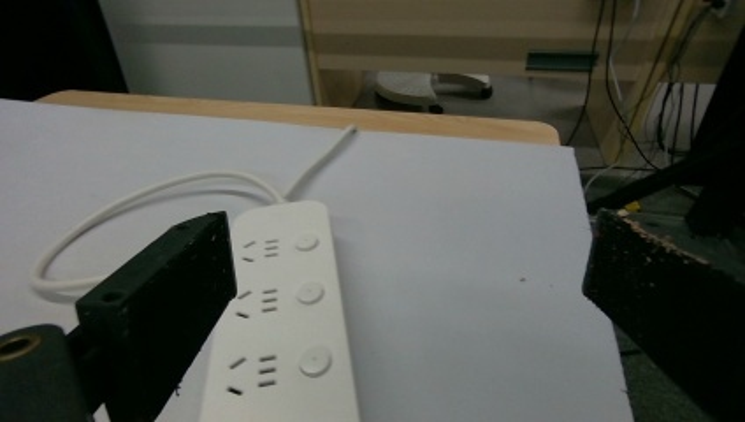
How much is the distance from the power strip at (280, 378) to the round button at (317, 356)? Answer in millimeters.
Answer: 18 millimeters.
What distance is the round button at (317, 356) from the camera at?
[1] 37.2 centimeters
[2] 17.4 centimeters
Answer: [2]
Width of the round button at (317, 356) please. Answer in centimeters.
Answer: 1.4 centimeters.
